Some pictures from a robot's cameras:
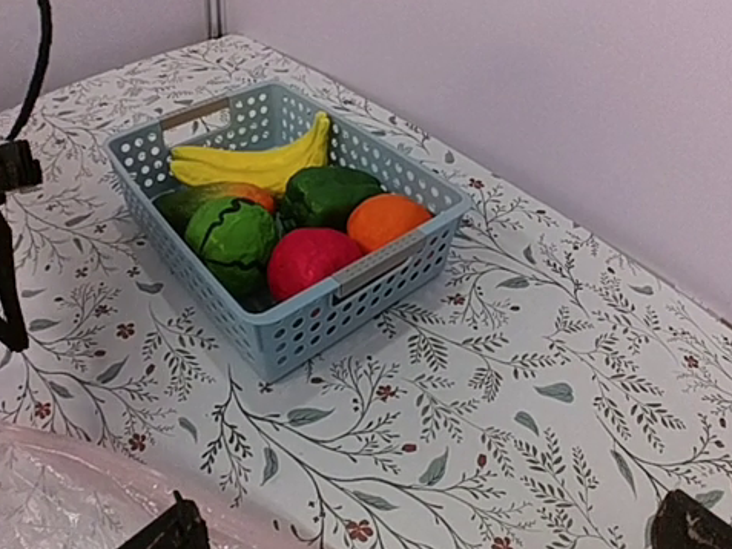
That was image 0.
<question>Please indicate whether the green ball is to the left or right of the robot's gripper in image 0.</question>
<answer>left</answer>
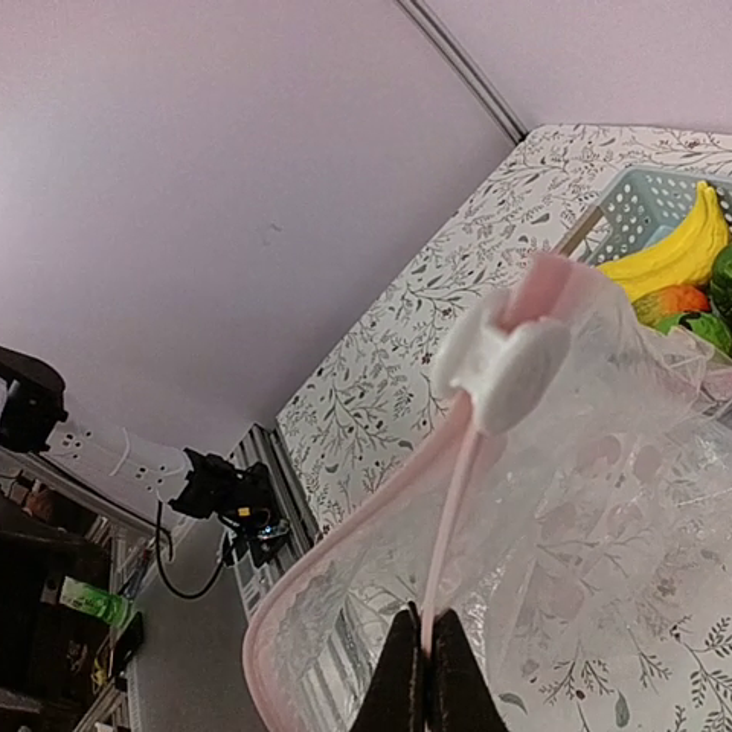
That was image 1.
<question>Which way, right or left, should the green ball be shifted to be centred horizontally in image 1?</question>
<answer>left</answer>
